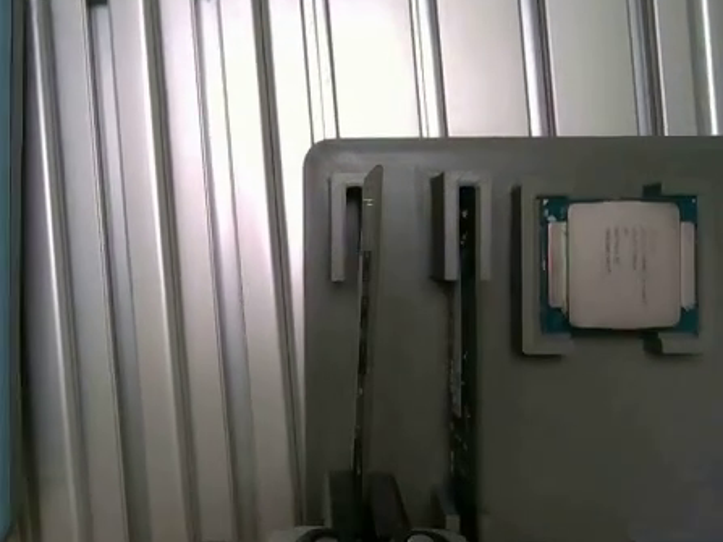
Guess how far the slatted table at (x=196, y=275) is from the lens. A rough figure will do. About 23 cm.
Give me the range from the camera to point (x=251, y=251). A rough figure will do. About 23 cm.
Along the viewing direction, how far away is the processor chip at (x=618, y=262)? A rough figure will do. About 22 cm.
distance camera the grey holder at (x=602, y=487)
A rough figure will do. About 23 cm.
